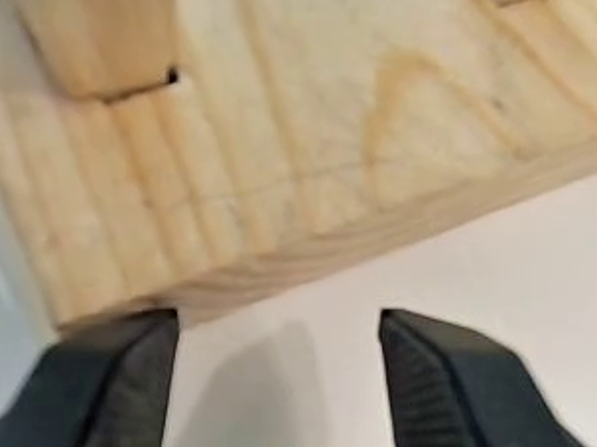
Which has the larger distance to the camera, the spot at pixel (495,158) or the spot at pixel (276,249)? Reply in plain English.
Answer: The spot at pixel (495,158) sits farther back.
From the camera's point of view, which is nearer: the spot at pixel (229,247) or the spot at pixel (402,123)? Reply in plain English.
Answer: the spot at pixel (229,247)
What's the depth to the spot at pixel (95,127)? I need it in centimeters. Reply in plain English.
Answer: Roughly 10.2 centimeters from the viewpoint.
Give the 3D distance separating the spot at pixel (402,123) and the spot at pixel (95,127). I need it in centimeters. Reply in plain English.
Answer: Approximately 5.7 centimeters.
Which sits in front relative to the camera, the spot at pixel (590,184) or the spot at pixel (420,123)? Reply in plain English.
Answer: The spot at pixel (420,123) is closer.
